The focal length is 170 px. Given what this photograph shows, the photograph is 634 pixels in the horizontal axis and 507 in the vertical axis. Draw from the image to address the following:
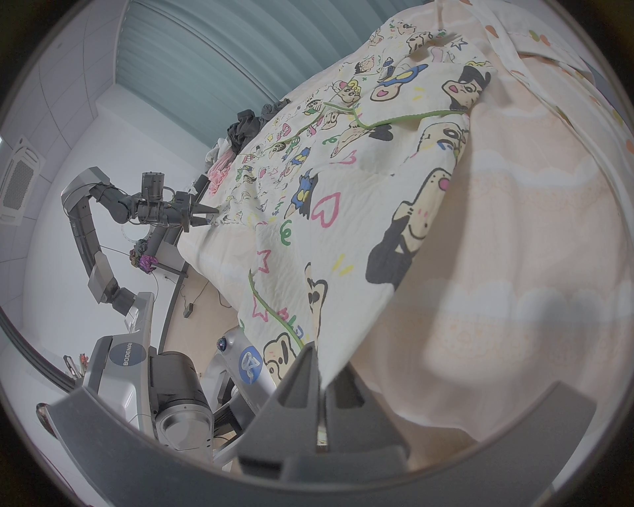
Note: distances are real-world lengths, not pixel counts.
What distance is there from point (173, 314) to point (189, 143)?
2.601m

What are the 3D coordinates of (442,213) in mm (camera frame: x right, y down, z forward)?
(68, -22, 78)

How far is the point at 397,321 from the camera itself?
0.079 m

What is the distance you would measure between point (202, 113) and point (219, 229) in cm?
250.9

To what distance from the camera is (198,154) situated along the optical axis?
6.942 feet

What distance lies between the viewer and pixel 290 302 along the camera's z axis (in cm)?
13.6

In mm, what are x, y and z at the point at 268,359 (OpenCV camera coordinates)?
(-42, 93, 133)

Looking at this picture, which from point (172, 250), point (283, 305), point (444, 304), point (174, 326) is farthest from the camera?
point (172, 250)

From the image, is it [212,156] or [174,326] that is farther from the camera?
[174,326]

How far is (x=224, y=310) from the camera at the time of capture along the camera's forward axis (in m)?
1.087

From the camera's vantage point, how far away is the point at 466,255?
0.065 m

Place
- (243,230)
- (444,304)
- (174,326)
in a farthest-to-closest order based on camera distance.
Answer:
(174,326), (243,230), (444,304)

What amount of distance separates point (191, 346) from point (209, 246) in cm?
157.6

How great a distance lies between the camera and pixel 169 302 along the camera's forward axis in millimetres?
2087

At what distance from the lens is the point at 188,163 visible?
2.059 m

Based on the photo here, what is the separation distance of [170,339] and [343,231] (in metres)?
2.892

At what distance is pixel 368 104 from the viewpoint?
0.121 metres

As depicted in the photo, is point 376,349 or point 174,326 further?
point 174,326

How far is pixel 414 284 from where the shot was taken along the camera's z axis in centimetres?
8.0

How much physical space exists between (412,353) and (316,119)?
37.0 centimetres

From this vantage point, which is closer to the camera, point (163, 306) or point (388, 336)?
point (388, 336)

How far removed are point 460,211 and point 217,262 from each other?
0.333 m

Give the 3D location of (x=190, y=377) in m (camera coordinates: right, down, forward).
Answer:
(-0.279, 0.274, 0.270)
